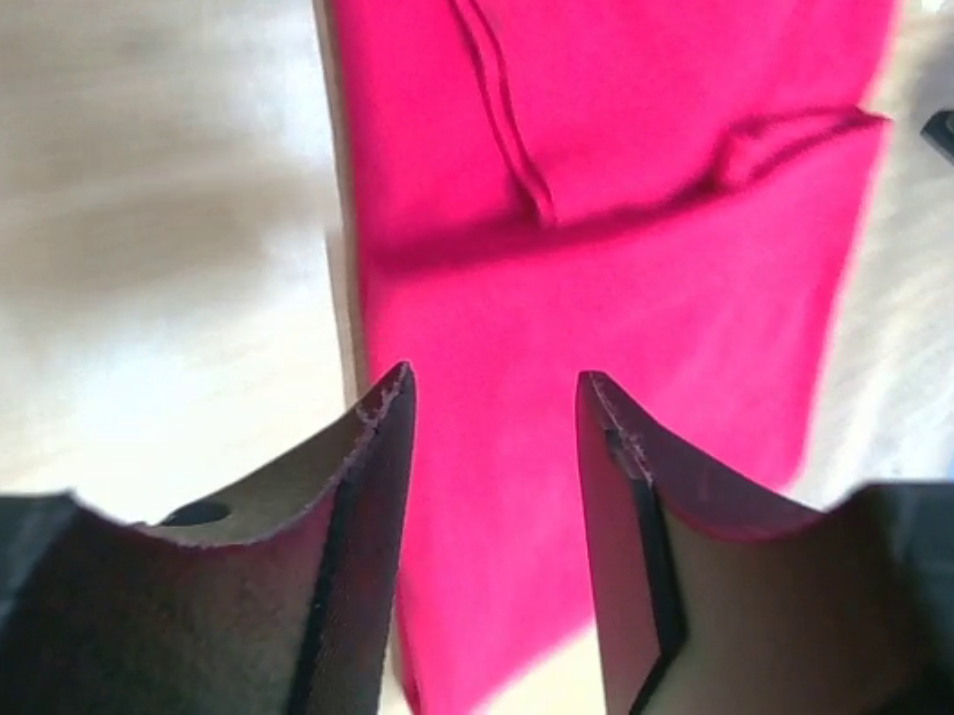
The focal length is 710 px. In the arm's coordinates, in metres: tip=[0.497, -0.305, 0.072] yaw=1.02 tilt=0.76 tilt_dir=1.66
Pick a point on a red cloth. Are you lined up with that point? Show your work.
Red cloth: pixel (608, 58)
Where the gripper would land if lowered straight down: (397, 300)
Gap right in the picture ≈ 0.066 m
Gap up in the picture ≈ 0.055 m
Picture right, in the arm's axes = (cos(yaw), sin(yaw)) = (cos(1.02), sin(1.02)) = (0.523, 0.852)
Picture up, in the arm's axes = (-sin(yaw), cos(yaw)) = (-0.852, 0.523)
Move = gap right · picture right + gap up · picture up = 0.066 · (0.523, 0.852) + 0.055 · (-0.852, 0.523) = (-0.012, 0.085) m
Goal = tip + move = (0.497, -0.305) + (-0.012, 0.085) = (0.485, -0.220) m
Length of the move = √((-0.012)² + 0.085²) = 0.086 m
Lined up (within 0.02 m)? 0.086 ≥ 0.02, so no
